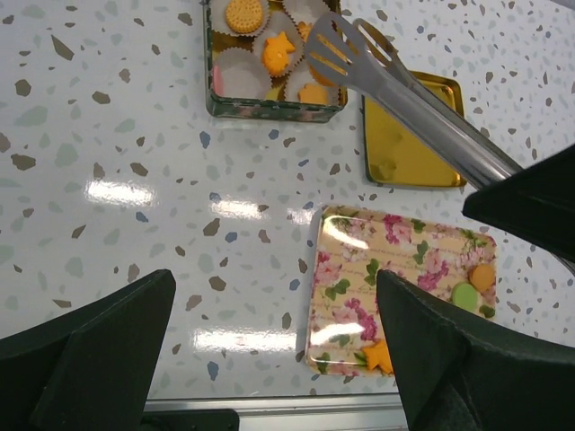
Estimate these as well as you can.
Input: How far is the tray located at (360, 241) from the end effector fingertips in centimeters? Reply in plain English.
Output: Roughly 34.4 centimeters.
